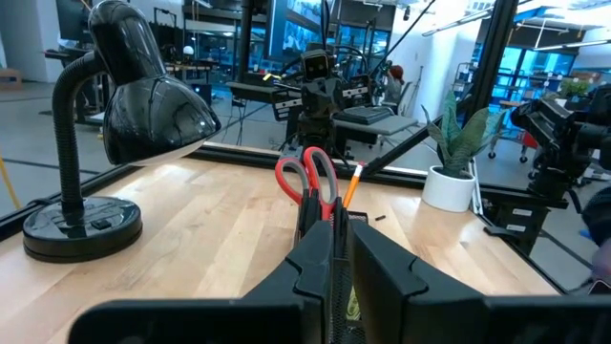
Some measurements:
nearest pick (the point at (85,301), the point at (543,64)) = the point at (85,301)
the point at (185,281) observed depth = 352 mm
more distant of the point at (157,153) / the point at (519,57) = the point at (519,57)
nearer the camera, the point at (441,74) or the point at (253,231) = the point at (253,231)
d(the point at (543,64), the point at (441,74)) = 1563 mm
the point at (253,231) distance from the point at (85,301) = 220 mm
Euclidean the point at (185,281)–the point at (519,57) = 5736 mm
